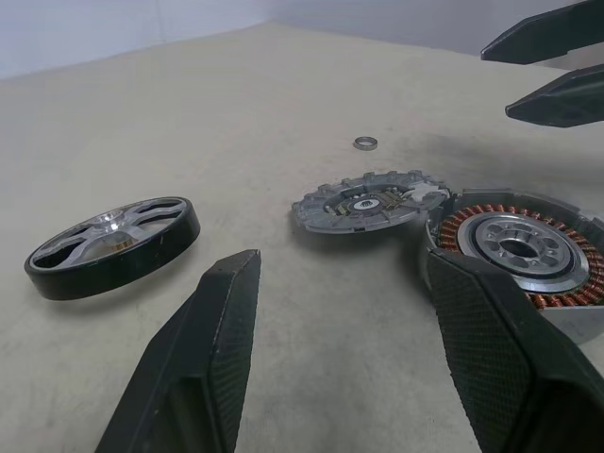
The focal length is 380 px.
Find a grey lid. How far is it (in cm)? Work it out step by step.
Location: (374, 202)
Opposite edges: (296, 218), (443, 185)
Apparent size = √((443 - 296)² + (218 - 185)²) = 151 px
True size ≈ 8.5 cm
Depth = focal length × true size / apparent size = 380 × 8.5 / 151 = 21.4 cm
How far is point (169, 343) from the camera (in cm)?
6.6
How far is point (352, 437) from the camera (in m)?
0.131
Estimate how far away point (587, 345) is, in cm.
15.6
